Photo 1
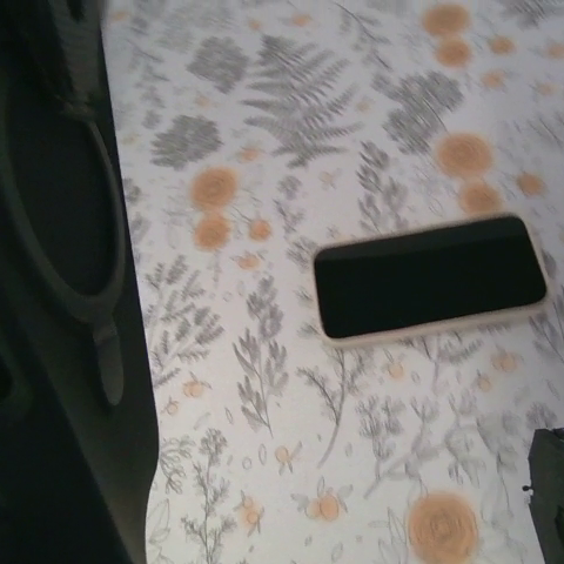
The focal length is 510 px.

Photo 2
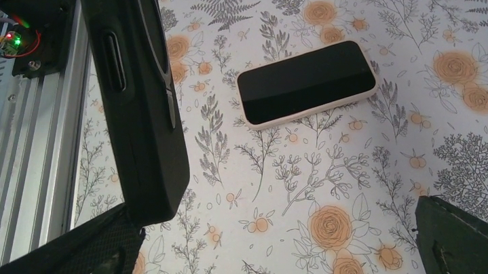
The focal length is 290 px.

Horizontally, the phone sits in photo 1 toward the right.
